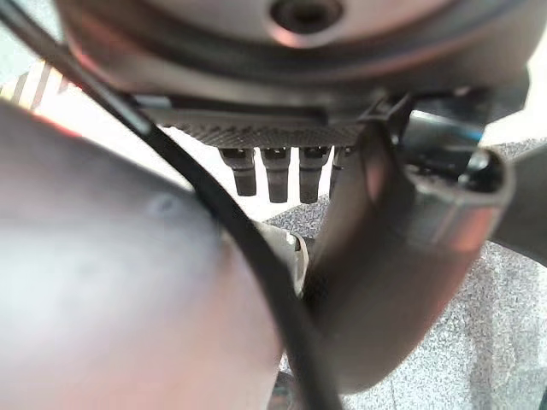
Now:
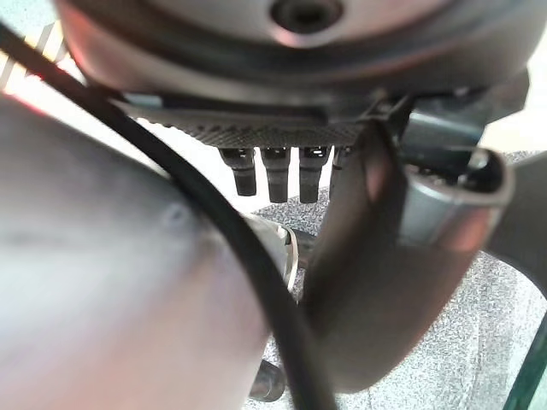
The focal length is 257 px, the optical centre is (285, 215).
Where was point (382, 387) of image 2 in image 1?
[407, 392]
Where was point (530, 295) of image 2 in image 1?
out of view
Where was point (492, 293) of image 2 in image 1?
[514, 287]
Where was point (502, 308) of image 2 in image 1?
[526, 302]
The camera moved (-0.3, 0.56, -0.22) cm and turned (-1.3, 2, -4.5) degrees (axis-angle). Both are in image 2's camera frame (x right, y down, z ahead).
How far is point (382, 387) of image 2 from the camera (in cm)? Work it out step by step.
Match in image 1: (407, 392)
Lens distortion: small
Corrected for the turn = (407, 392) rotated by (1.3, -2, 4.5) degrees = (381, 389)
Shift in y = 389 - 387 = 2 px, too small to triangulate
Depth ≈ 51.9 cm
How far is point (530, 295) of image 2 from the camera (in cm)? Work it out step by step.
Match in image 1: out of view, so can't triangulate
Depth ≈ 53.7 cm
